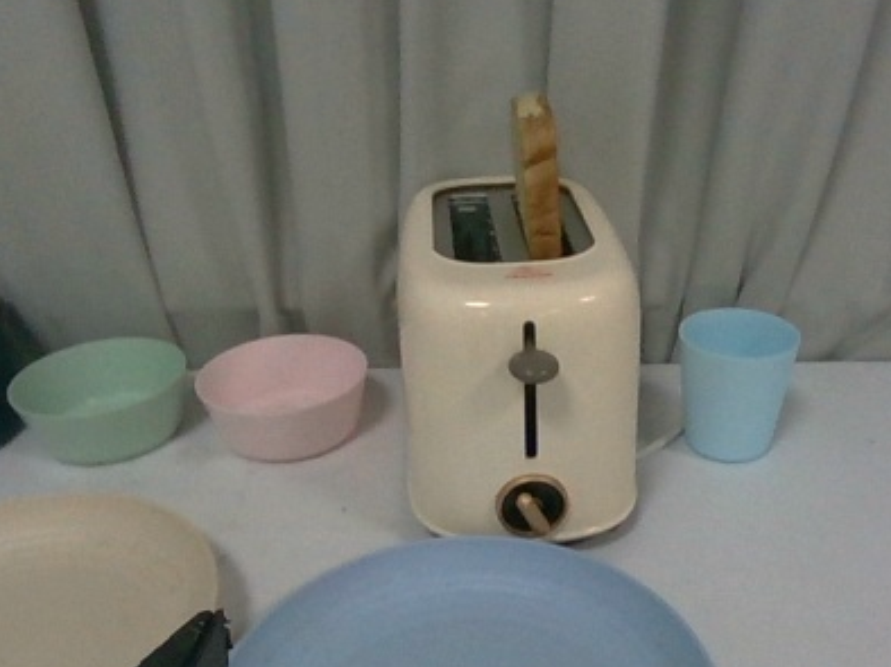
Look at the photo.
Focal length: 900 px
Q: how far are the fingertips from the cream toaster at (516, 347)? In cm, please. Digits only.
35
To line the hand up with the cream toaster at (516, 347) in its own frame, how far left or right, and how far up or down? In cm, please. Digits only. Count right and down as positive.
(1, 13)
